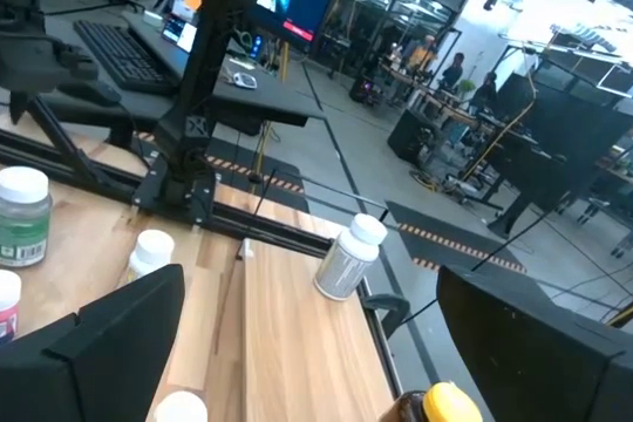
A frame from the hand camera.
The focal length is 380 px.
Operator: The white cap @ 20,186 is to the right of the end effector, true?
Robot: No.
Operator: How far ahead of your fingertips is the white cap @ 20,186, counting only the way the gripper faces? In centimeters, please. Number only.
Robot: 30.4
